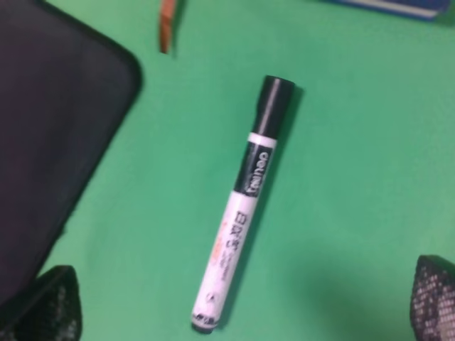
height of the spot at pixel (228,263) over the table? 1.6 cm
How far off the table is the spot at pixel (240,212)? 1.7 cm
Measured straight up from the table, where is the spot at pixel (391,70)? 0.0 cm
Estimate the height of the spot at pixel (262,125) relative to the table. 1.6 cm
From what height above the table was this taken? 25.0 cm
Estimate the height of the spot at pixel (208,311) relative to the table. 1.8 cm
